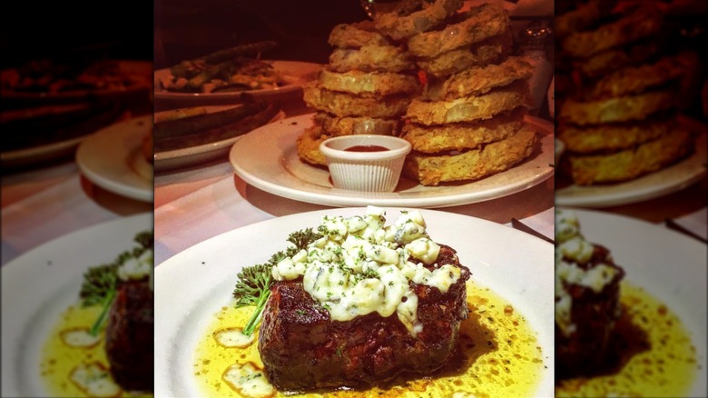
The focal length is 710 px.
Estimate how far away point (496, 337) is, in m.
0.58
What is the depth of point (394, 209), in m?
0.59
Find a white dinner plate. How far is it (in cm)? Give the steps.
Location: (317, 187)
Opposite edges: (232, 165), (545, 179)
Apparent size = √((545 − 232)² + (179 − 165)²) = 313 px
True size ≈ 26.6 cm
Distance = focal length × true size ÷ apparent size = 710 × 26.6 ÷ 313 = 60.3 cm
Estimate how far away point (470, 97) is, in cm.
58.7
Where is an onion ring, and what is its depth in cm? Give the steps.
Location: (471, 160)
Opposite edges: (404, 174), (535, 144)
Apparent size = √((535 − 404)² + (174 − 144)²) = 134 px
True size ≈ 11.4 cm
Distance = focal length × true size ÷ apparent size = 710 × 11.4 ÷ 134 = 60.4 cm
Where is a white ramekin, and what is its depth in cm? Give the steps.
Location: (365, 162)
Opposite edges: (327, 161), (402, 163)
Apparent size = √((402 − 327)² + (163 − 161)²) = 75 px
True size ≈ 6.2 cm
Distance = focal length × true size ÷ apparent size = 710 × 6.2 ÷ 75 = 58.7 cm
